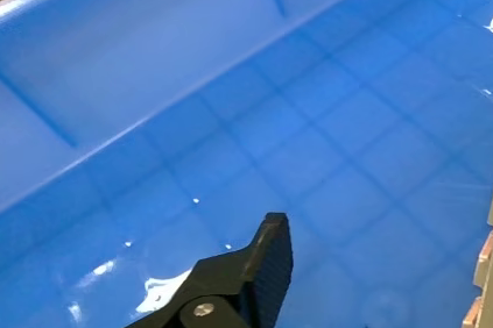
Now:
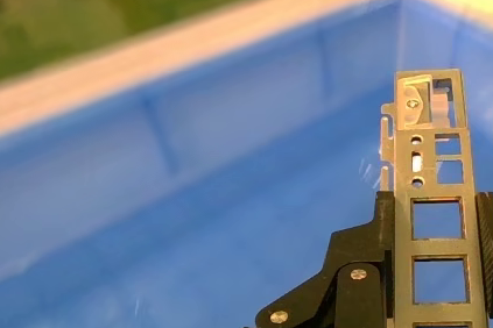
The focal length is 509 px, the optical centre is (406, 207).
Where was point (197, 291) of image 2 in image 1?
[320, 149]
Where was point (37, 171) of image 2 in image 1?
[134, 18]
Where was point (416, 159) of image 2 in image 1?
moved
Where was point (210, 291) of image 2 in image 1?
[334, 149]
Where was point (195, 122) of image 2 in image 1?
out of view
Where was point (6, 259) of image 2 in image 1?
[121, 126]
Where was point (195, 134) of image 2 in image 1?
out of view
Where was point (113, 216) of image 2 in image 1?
[223, 76]
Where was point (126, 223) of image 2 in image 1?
[237, 83]
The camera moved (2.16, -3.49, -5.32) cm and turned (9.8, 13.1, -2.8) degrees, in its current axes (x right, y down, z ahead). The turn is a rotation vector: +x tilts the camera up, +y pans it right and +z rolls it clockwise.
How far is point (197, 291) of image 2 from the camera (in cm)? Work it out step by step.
In image 1: (320, 149)
Lens distortion: small
Corrected for the turn = (320, 149) rotated by (-9.8, -13.1, 2.8) degrees = (195, 228)
Parallax in y = 228 - 291 = -63 px
Pixels from centre = 228 - 207 = 21 px
Depth = (focal length * move down - pixels from centre * move ahead) / parallax = (509 * (-3.49) - 21 * (-5.32)) / (-63) = (-1776.41 - (-111.72)) / (-63) = -1664.69 / (-63) = 26.4 cm
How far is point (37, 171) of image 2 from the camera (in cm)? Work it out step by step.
In image 1: (134, 18)
Lens distortion: small
Corrected for the turn = (134, 18) rotated by (-9.8, -13.1, 2.8) degrees = (-9, 73)
Parallax in y = 73 - 171 = -98 px
Pixels from centre = 73 - 207 = -134 px
Depth = (focal length * move down - pixels from centre * move ahead) / parallax = (509 * (-3.49) - (-134) * (-5.32)) / (-98) = (-1776.41 - 712.88) / (-98) = -2489.29 / (-98) = 25.4 cm
